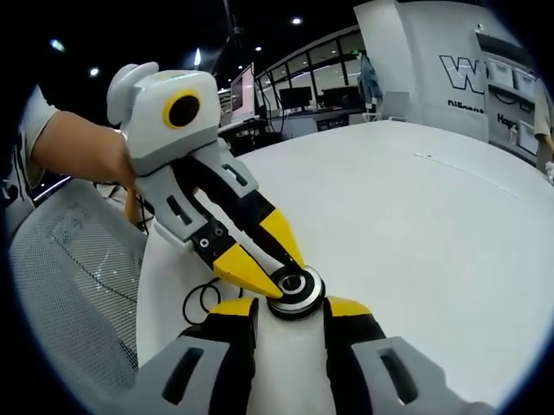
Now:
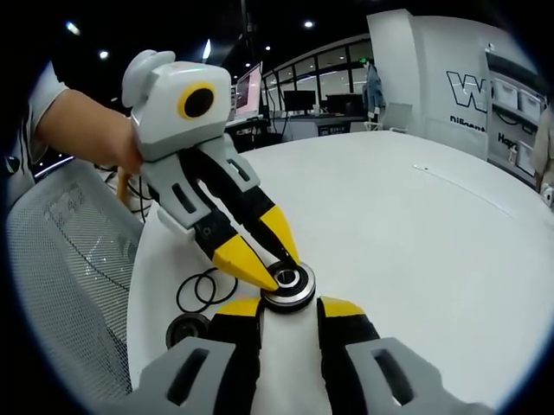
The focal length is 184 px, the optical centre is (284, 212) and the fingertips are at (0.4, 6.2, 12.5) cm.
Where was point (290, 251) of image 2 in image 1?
[293, 255]
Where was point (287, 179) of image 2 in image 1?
[288, 179]
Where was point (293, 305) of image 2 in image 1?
[300, 312]
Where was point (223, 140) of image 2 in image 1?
[217, 145]
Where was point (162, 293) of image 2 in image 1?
[169, 305]
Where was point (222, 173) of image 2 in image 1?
[219, 180]
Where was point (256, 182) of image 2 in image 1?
[254, 186]
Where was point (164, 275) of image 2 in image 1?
[170, 286]
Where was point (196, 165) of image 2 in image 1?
[190, 174]
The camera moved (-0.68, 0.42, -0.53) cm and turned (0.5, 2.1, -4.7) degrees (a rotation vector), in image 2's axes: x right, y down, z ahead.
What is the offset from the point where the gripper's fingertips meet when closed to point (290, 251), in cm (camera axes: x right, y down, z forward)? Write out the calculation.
In image 1: (293, 255)
Lens distortion: small
With the camera's turn undone = (293, 255) rotated by (-0.5, -2.1, 4.7) degrees = (283, 257)
Disparity in x = 283 − 290 = -7 px, too small to triangulate
Estimated depth ≈ 13.4 cm
Right of the camera = (x − centre x) × depth / focal length = (290 − 284) × 13.4 / 184 = 0.4 cm
Down from the camera = (y − centre y) × depth / focal length = (251 − 212) × 13.4 / 184 = 2.8 cm
Offset = (right, down, depth) − fingertips = (0.4, 2.8, 13.4) − (0.4, 6.2, 12.5) = (0.0, -3.4, 0.9) cm
If I closed now, would that point be between the fingertips? no
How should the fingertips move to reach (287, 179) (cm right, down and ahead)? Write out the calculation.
In image 1: (288, 179)
Lens distortion: small
With the camera's turn undone = (288, 179) rotated by (-0.5, -2.1, 4.7) degrees = (284, 181)
Disparity in x = 284 − 287 = -3 px, too small to triangulate
Estimated depth ≈ 34.5 cm
Right of the camera = (x − centre x) × depth / focal length = (287 − 284) × 34.5 / 184 = 0.6 cm
Down from the camera = (y − centre y) × depth / focal length = (179 − 212) × 34.5 / 184 = -6.2 cm
Offset = (right, down, depth) − fingertips = (0.6, -6.2, 34.5) − (0.4, 6.2, 12.5) = (0.2, -12.4, 22.0) cm
If I closed now, would that point be between the fingertips? no
